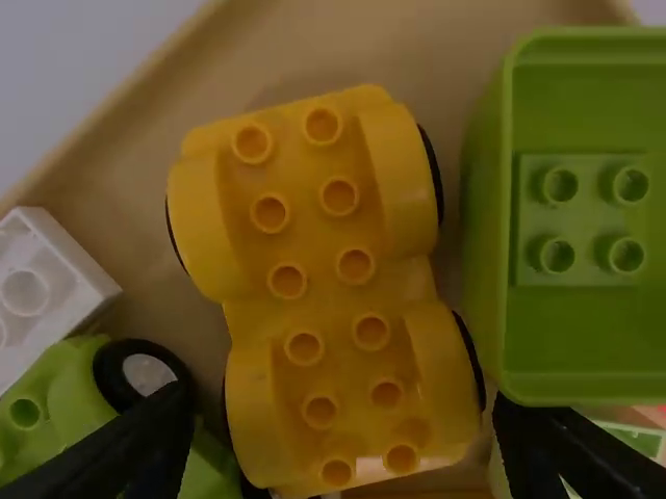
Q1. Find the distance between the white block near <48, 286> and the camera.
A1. about 106 mm

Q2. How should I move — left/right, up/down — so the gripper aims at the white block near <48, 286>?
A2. left: 78 mm / up: 18 mm

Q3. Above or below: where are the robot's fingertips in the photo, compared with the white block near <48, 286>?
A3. below

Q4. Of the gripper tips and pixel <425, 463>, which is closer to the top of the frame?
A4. the gripper tips

